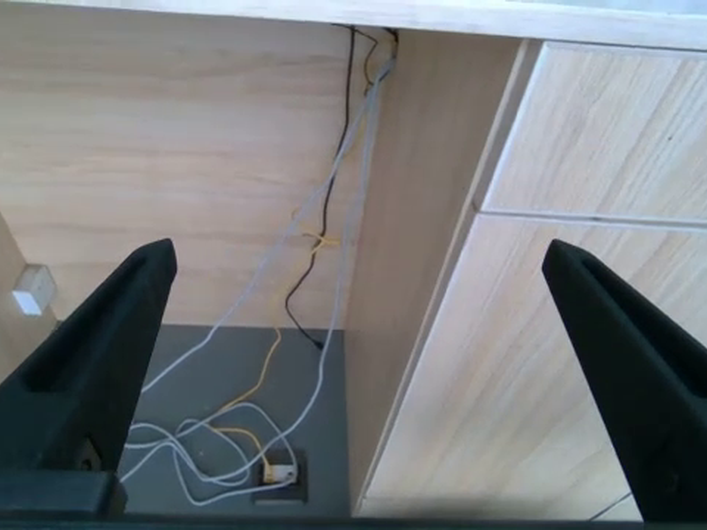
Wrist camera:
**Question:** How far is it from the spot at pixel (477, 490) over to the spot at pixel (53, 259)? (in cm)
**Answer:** 94.9 cm.

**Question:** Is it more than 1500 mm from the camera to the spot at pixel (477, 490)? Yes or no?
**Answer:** No.

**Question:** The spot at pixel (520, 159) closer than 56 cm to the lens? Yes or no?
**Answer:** Yes.

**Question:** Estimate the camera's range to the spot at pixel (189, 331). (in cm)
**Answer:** 117.2 cm.

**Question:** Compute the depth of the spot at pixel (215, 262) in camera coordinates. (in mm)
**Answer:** 1055 mm.

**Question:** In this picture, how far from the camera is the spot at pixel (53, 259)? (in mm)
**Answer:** 1033 mm.

